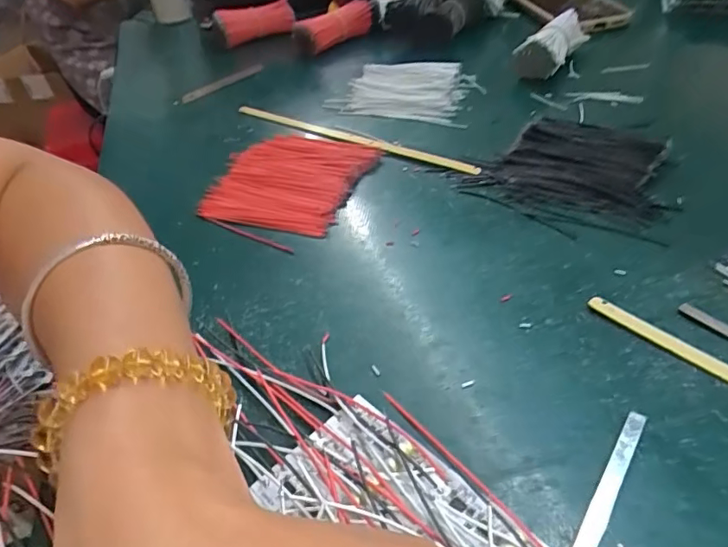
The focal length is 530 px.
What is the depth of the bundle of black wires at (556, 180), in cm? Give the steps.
Opposite edges: (436, 171), (680, 209)
Real span: about 14.4 cm
Span in the image = sqrt((680 - 436)^2 + (209 - 171)^2) = 247 px
Depth = focal length * real span / span in the image = 530 * 14.4 / 247 = 30.9 cm
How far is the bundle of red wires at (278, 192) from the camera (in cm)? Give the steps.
Opposite edges: (198, 213), (380, 154)
Real span: about 12.4 cm
Span in the image = sqrt((380 - 198)^2 + (213 - 154)^2) = 191 px
Depth = focal length * real span / span in the image = 530 * 12.4 / 191 = 34.4 cm
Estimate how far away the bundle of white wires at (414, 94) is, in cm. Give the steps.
Opposite edges: (323, 106), (485, 90)
Real span: about 12.4 cm
Span in the image = sqrt((485 - 323)^2 + (106 - 90)^2) = 163 px
Depth = focal length * real span / span in the image = 530 * 12.4 / 163 = 40.3 cm
